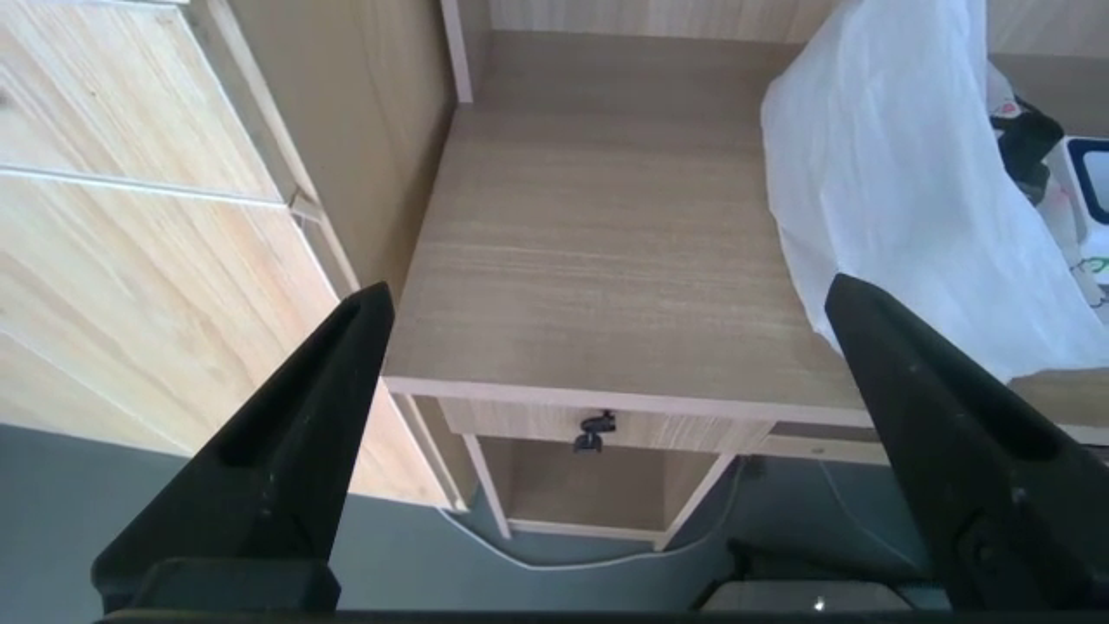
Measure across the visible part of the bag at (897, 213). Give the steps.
Real size ≈ 15.6 cm
Opposite edges: (784, 255), (1005, 173)
Apparent size = √((1005 − 784)² + (255 − 173)²) = 236 px
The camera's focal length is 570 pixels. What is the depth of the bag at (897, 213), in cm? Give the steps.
Depth = focal length × real size / apparent size = 570 × 15.6 / 236 = 37.7 cm
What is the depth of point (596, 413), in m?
0.443
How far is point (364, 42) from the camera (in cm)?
40.2
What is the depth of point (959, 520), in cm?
8.7
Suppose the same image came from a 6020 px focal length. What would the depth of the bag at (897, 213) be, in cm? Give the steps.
Depth = focal length × real size / apparent size = 6020 × 15.6 / 236 = 397.9 cm
